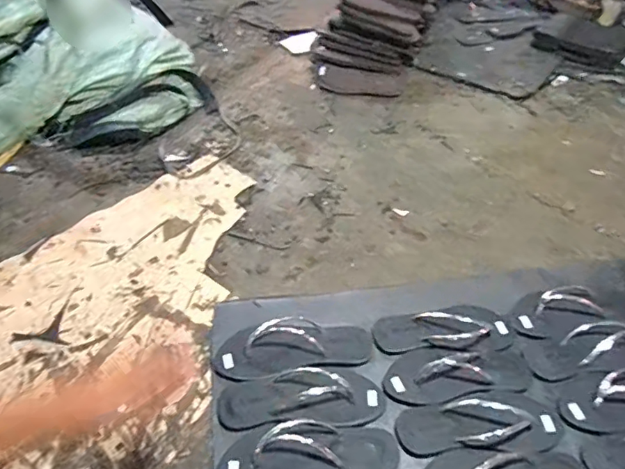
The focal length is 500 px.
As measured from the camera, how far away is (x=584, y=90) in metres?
1.48

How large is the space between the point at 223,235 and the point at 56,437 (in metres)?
0.46

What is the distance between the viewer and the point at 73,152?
4.014 ft

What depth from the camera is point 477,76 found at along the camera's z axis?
1.52 meters

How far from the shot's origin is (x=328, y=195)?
1128 millimetres

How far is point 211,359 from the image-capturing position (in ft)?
2.64

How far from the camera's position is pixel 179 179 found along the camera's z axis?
3.746ft

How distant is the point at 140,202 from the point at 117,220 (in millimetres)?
67

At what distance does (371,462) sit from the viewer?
69.6cm

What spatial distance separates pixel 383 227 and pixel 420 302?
21.4 centimetres

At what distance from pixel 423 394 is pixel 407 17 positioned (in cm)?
112.4

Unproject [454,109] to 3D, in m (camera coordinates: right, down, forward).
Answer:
(0.392, -0.344, 1.386)

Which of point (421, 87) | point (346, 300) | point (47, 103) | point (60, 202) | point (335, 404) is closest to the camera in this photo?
point (335, 404)

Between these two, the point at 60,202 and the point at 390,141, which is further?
the point at 390,141

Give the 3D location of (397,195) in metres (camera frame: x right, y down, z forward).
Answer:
(0.192, -0.089, 1.143)

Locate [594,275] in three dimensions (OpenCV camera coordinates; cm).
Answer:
(54.3, 7.8, 96.6)

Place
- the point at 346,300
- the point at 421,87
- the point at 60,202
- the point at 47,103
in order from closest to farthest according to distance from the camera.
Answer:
the point at 346,300, the point at 60,202, the point at 47,103, the point at 421,87

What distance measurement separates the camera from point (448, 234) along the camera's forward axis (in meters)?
1.05

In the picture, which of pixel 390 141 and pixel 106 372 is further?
pixel 390 141

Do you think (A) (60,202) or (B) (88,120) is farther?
(B) (88,120)

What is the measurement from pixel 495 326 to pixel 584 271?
0.26m

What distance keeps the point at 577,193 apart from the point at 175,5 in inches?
69.89

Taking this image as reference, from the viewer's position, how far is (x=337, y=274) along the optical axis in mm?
960
